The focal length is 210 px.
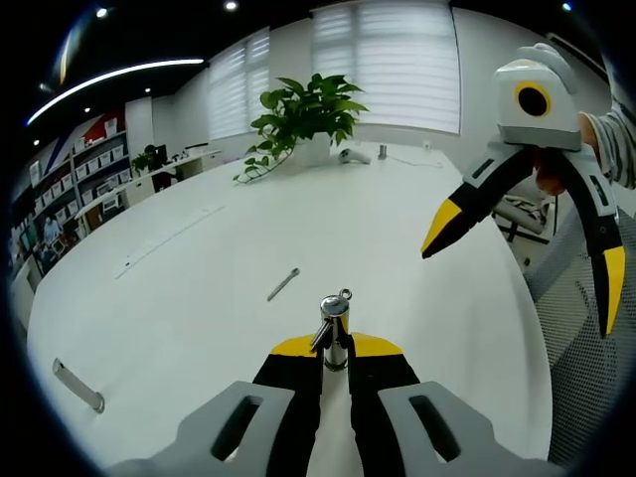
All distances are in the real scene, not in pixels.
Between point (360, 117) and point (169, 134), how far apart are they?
4425 millimetres

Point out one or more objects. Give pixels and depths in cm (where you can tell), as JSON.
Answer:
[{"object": "short upright silver metal pin", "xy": [335, 337], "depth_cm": 10.1}, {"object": "thin wire cotter pin", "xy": [347, 293]}]

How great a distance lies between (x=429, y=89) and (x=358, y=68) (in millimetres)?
824

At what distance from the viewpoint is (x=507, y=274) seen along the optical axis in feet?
0.675

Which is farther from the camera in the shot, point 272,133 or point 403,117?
point 403,117

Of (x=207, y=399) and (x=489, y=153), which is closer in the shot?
(x=207, y=399)

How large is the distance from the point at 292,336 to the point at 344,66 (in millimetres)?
2655

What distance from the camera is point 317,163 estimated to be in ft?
2.351

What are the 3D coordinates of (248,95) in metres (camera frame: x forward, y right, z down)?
(2.431, -1.265, -2.223)

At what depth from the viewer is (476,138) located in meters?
1.611

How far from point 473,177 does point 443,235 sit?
0.057 metres

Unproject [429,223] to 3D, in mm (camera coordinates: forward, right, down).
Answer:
(330, 165, -33)

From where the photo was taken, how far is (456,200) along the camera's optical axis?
141 mm

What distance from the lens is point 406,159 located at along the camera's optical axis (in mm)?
907

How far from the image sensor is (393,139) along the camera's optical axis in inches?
79.72

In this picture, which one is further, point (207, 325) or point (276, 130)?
point (276, 130)

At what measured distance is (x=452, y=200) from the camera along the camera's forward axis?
0.474 ft

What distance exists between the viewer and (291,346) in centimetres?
8.9
